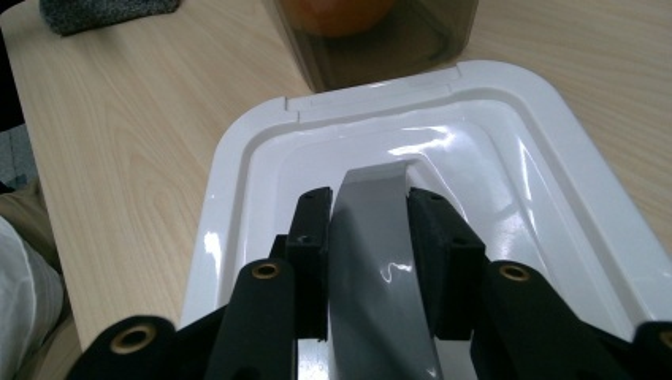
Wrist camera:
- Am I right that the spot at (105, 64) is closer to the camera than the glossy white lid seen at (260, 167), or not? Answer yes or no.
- no
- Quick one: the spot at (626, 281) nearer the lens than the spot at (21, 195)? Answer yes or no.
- yes
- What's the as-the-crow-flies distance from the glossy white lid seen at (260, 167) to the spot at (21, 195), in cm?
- That's roughly 37.2 cm.
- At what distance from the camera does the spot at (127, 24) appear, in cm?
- Approximately 39.5 cm.
